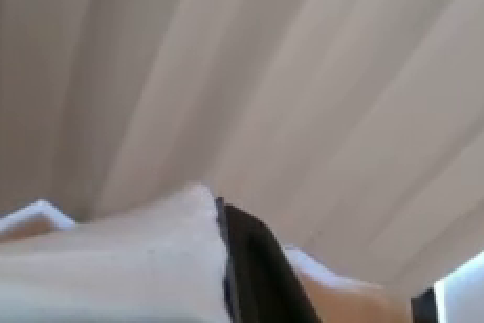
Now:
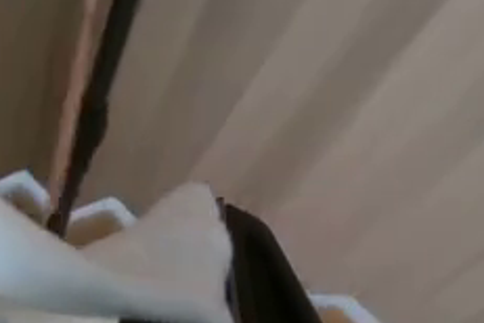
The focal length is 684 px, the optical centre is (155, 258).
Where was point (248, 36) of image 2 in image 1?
[141, 13]
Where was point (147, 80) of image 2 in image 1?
[50, 72]
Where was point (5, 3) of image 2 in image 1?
out of view
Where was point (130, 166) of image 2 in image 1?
[53, 160]
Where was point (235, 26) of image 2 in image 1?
[127, 4]
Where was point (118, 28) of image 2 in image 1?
out of view
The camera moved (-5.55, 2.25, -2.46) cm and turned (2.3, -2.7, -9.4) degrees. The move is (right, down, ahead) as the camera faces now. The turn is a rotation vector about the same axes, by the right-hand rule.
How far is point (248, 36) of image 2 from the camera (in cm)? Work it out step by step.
Match in image 1: (141, 13)
Lens distortion: small
Corrected for the turn = (141, 13) rotated by (-2.3, 2.7, 9.4) degrees = (211, 47)
Disparity in x = 211 - 248 = -37 px
Pixels from centre = 211 - 155 = 56 px
Depth = (focal length × move right - pixels from centre × move ahead) / disparity = (684 × (-5.55) - 56 × (-2.46)) / (-37) = (-3796.2 - (-137.76)) / (-37) = -3658.44 / (-37) = 98.9 cm
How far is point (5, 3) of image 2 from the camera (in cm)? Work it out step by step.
Match in image 1: out of view, so can't triangulate
Estimated depth ≈ 104.1 cm
